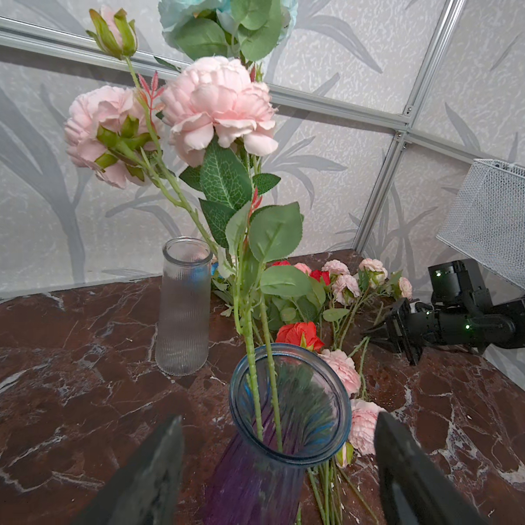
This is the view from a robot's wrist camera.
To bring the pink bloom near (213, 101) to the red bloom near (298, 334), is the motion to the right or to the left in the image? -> Right.
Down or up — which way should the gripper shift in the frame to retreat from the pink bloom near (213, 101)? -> Down.
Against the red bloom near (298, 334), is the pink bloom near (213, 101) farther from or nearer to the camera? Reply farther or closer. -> Closer.
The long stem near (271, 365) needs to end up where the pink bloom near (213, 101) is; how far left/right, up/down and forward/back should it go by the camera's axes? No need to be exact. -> Left 0.03 metres; up 0.18 metres; back 0.09 metres.
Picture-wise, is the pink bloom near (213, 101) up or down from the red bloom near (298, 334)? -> Up.
